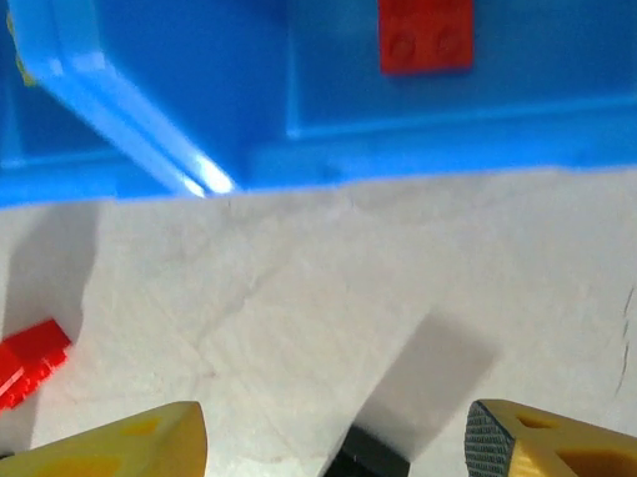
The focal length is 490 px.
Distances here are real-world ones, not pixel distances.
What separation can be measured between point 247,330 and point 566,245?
14.6 centimetres

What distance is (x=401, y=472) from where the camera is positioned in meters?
0.211

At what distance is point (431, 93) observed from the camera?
0.185 meters

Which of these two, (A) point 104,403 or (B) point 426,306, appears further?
(A) point 104,403

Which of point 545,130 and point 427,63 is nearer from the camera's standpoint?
point 545,130

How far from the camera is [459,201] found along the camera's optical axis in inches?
7.70

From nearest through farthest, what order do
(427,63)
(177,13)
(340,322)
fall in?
(177,13), (427,63), (340,322)

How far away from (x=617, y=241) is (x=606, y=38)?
0.239ft

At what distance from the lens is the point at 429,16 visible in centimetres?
16.6

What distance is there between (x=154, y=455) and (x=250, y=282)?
163mm

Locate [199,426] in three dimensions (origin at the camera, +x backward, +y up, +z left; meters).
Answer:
(-0.089, -0.034, 0.022)

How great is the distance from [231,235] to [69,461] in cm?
16.3

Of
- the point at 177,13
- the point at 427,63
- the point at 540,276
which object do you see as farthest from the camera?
the point at 540,276

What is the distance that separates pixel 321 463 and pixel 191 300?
0.103 m

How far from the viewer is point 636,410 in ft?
0.623

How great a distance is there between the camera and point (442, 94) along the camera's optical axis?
0.603 ft

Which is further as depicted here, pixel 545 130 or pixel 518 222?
pixel 518 222

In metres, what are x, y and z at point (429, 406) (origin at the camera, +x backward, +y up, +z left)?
(-0.217, -0.075, -0.049)

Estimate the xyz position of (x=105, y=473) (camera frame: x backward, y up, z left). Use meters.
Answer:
(-0.070, -0.033, 0.030)

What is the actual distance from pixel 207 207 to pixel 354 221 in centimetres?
7.0

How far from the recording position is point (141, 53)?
11.5 cm

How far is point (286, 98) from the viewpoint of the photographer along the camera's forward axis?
0.200 meters

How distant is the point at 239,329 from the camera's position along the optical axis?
239 mm
